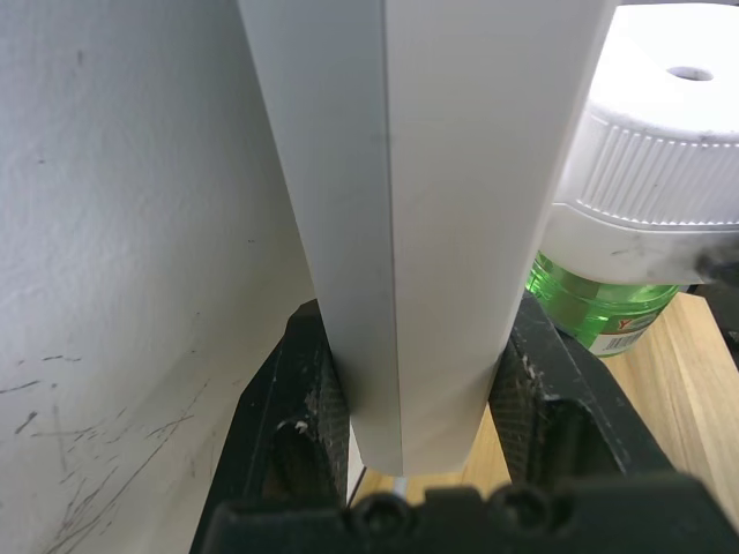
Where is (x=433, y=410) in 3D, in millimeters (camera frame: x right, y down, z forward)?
(11, 24, 81)

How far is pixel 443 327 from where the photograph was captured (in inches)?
2.51

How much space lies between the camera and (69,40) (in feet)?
0.208

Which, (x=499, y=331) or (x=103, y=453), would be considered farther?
(x=103, y=453)

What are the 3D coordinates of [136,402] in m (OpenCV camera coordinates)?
(-0.049, 0.026, 0.094)

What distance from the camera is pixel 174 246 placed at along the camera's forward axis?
0.089 m

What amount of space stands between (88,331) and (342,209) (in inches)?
2.20

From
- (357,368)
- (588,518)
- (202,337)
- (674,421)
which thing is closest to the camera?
(588,518)

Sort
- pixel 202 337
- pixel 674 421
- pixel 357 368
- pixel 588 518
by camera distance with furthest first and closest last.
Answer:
pixel 674 421 → pixel 202 337 → pixel 357 368 → pixel 588 518

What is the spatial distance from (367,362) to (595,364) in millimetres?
33

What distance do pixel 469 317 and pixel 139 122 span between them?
2.46 inches

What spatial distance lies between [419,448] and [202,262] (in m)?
0.060

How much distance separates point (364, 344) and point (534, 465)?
0.030m

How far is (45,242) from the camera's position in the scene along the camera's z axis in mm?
69

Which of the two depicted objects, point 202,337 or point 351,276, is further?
point 202,337

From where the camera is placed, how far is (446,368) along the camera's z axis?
0.071 m

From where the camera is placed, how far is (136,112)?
7.4 cm

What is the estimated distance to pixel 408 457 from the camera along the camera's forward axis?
0.318ft

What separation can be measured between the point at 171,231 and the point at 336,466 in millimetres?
53

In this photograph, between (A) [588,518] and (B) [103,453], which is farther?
(B) [103,453]

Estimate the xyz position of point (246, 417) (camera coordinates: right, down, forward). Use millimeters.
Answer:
(-18, 20, 64)

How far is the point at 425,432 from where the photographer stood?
0.088 metres

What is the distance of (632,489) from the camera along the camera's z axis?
56 mm
